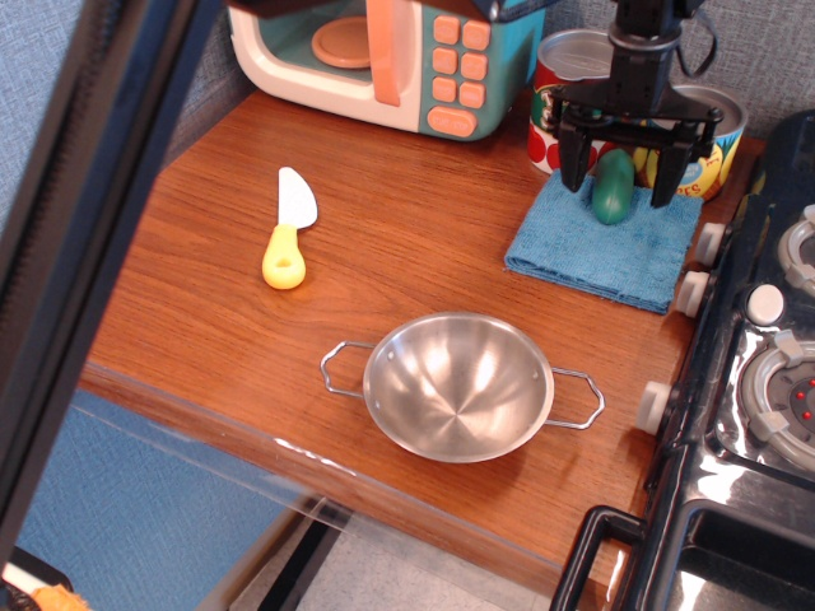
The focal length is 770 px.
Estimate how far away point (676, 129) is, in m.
0.476
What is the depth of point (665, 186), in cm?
48.2
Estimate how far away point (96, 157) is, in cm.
17.0
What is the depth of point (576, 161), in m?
0.497
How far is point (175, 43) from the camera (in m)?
0.174
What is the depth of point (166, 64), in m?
0.175
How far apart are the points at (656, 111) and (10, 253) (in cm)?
38.2
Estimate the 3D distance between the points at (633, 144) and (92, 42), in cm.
37.7
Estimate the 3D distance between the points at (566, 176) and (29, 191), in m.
0.387
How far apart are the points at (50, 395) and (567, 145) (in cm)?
37.8
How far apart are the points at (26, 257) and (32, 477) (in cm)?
5.8
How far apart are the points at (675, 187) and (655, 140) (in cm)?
3.2
